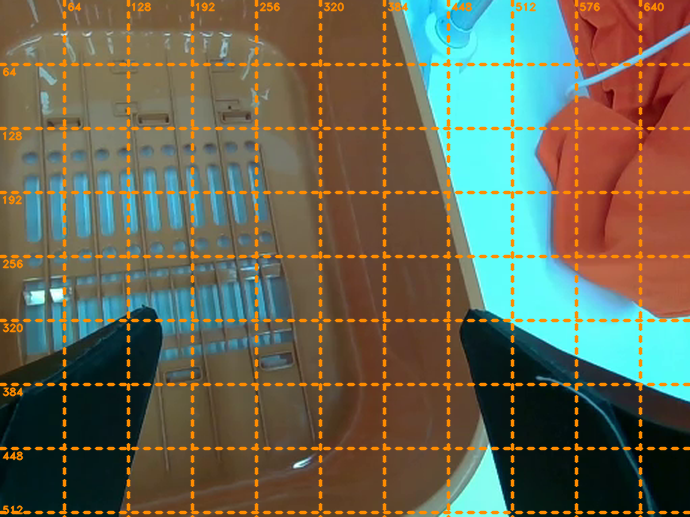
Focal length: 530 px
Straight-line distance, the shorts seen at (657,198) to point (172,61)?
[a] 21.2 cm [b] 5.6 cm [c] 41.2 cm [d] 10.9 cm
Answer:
c
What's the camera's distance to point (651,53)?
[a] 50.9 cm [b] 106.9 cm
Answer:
a
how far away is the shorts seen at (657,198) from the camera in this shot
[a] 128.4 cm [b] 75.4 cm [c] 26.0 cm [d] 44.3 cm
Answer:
d
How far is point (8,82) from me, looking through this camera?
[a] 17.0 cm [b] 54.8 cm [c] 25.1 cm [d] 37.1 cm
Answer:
d
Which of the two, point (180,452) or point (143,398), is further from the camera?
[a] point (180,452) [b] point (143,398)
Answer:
a
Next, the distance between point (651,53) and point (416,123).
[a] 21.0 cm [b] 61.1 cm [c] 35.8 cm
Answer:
c
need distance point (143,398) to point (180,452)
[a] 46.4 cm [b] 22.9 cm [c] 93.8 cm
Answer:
b
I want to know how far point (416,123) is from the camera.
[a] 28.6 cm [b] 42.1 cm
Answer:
a
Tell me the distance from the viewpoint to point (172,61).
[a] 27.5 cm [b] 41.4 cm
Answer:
b
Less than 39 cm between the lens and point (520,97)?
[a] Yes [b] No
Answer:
b
